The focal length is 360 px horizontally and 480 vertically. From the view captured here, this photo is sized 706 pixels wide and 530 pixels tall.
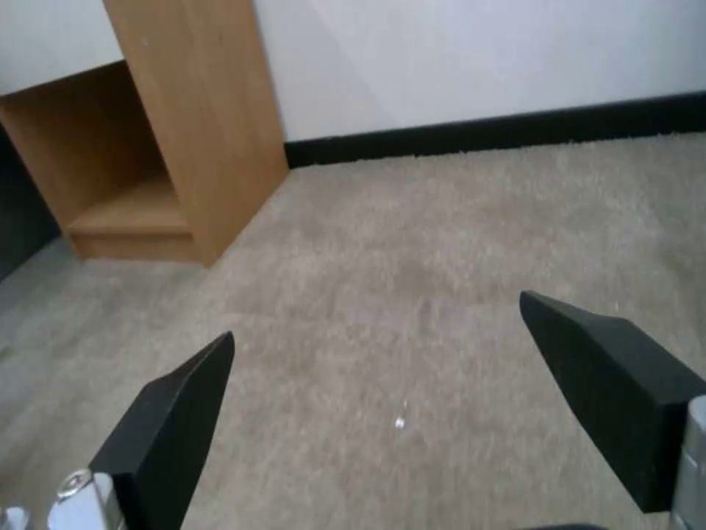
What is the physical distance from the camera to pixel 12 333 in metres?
0.636

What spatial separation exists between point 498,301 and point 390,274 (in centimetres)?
14.7

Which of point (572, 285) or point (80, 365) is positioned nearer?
point (572, 285)

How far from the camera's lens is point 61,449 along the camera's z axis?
0.424 meters

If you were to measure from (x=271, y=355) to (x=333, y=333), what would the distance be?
0.263ft

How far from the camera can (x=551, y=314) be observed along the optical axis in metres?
0.112

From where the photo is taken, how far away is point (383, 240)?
56.8 centimetres

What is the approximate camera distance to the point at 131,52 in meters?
0.508

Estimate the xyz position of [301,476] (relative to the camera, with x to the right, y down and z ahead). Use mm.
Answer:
(-48, 151, 335)

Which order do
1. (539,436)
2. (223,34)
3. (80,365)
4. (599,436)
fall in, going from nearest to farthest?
(599,436), (539,436), (80,365), (223,34)

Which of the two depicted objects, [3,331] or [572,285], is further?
[3,331]

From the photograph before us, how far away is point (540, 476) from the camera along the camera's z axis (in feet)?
0.944

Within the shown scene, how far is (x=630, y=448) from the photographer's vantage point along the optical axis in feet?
0.271

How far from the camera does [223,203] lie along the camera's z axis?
2.191 ft

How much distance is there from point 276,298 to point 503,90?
485 millimetres

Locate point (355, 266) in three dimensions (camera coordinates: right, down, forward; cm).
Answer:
(0.3, 0.7, 54.0)

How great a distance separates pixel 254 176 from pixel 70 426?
17.28 inches

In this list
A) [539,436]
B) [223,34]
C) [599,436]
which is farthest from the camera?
[223,34]

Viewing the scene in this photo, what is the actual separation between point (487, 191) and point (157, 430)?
23.29 inches

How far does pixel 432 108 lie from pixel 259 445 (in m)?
0.558

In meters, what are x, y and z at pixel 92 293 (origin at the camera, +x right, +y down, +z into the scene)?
(-0.489, 0.046, 0.670)

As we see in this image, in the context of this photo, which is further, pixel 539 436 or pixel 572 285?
pixel 572 285

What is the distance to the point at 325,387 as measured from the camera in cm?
39.9
